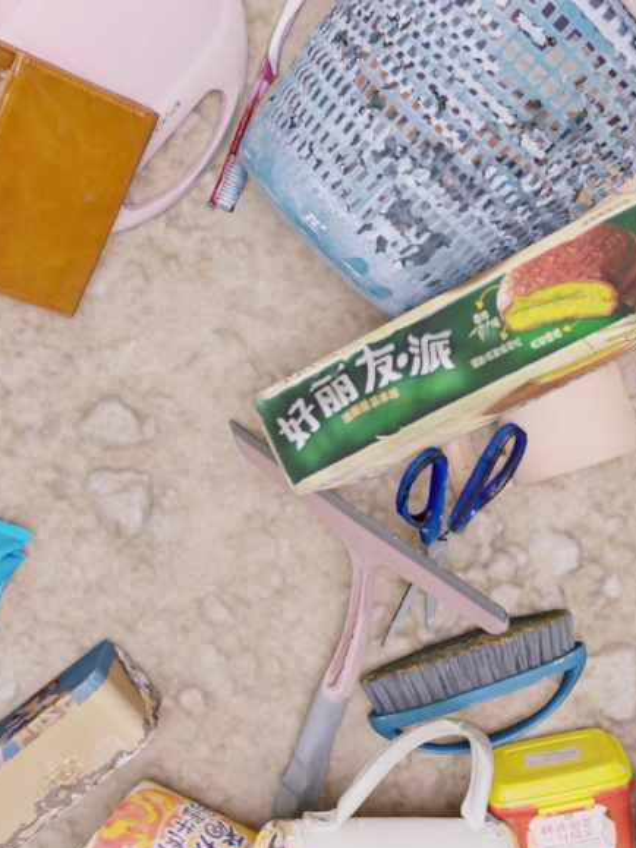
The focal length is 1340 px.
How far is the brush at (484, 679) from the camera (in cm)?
84.3
